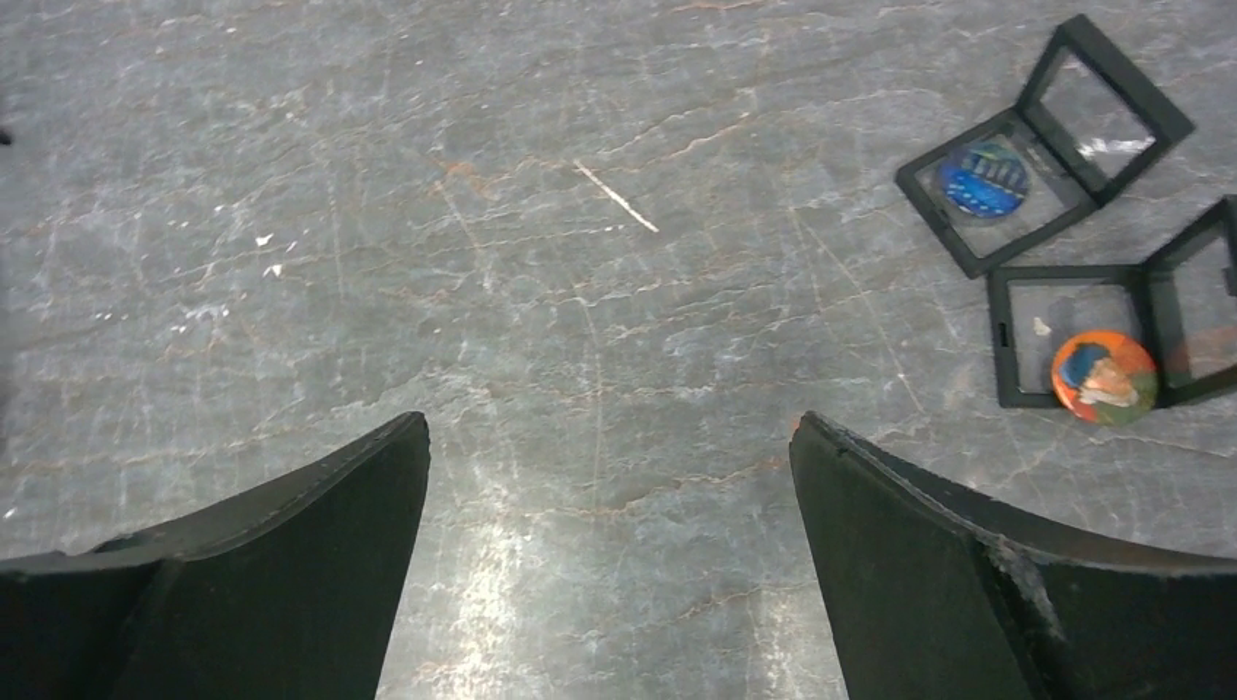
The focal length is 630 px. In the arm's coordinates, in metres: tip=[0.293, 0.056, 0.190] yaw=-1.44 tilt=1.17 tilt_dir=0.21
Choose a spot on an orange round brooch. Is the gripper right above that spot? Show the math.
Orange round brooch: at (1104, 376)
Spot straight below the gripper: (676, 481)
Error right in the picture ~ 0.196 m
Error up in the picture ~ 0.042 m
Picture right, in the arm's axes = (cos(yaw), sin(yaw)) = (cos(-1.44), sin(-1.44)) = (0.130, -0.991)
Picture up, in the arm's axes = (-sin(yaw), cos(yaw)) = (0.991, 0.130)
Move = error right * picture right + error up * picture up = 0.196 * (0.130, -0.991) + 0.042 * (0.991, 0.130) = (0.067, -0.189) m
Goal = tip + move = (0.293, 0.056) + (0.067, -0.189) = (0.360, -0.133) m
Length of the move = sqrt(0.067**2 + (-0.189)**2) = 0.201 m
Lined up (within 0.02 m)? 0.201 >= 0.02, so no
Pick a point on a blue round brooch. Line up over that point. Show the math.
Blue round brooch: at (982, 181)
Spot straight below the gripper: (676, 481)
Error right in the picture ~ 0.158 m
Error up in the picture ~ 0.143 m
Picture right, in the arm's axes = (cos(yaw), sin(yaw)) = (cos(-1.44), sin(-1.44)) = (0.130, -0.991)
Picture up, in the arm's axes = (-sin(yaw), cos(yaw)) = (0.991, 0.130)
Move = error right * picture right + error up * picture up = 0.158 * (0.130, -0.991) + 0.143 * (0.991, 0.130) = (0.162, -0.138) m
Goal = tip + move = (0.293, 0.056) + (0.162, -0.138) = (0.455, -0.082) m
Length of the move = sqrt(0.162**2 + (-0.138)**2) = 0.213 m
Lined up already (within 0.02 m)? 0.213 >= 0.02, so no
